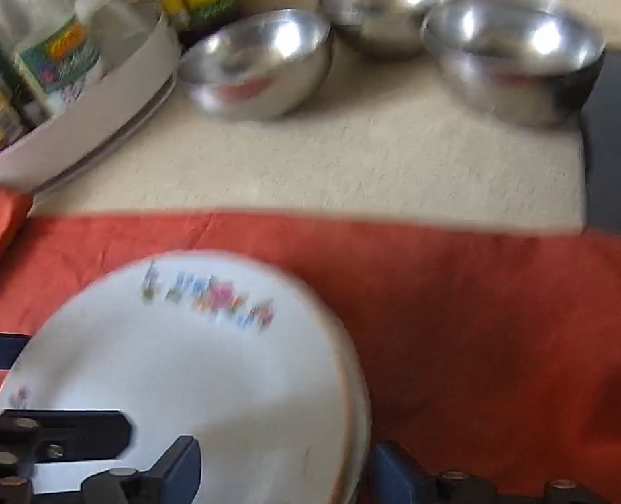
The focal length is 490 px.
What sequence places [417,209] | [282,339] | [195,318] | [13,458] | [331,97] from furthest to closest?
[331,97]
[417,209]
[195,318]
[282,339]
[13,458]

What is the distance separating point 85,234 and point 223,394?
216mm

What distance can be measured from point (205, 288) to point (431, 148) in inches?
7.00

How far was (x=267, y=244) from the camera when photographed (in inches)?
10.49

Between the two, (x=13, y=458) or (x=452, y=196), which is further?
(x=452, y=196)

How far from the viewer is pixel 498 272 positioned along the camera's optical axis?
0.221 metres

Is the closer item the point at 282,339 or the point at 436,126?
the point at 282,339

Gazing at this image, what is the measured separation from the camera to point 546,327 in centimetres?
19.3

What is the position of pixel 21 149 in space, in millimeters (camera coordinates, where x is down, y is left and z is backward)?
(-91, 228, -349)

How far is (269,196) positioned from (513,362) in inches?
6.92

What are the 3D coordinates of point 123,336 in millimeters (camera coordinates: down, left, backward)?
(34, 78, -196)

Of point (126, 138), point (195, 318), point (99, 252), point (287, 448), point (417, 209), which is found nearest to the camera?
point (287, 448)

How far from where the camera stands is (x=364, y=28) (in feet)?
1.125

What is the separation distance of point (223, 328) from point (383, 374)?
70mm

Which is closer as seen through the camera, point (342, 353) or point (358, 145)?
point (342, 353)

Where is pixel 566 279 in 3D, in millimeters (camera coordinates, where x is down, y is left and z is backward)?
(9, -113, -200)

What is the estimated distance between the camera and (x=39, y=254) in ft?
1.083

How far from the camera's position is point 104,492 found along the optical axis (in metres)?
0.077

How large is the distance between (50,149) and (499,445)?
1.239 ft

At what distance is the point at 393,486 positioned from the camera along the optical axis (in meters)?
0.099

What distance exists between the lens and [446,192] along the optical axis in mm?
271

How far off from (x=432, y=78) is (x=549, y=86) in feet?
0.399

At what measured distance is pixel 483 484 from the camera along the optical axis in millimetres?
84
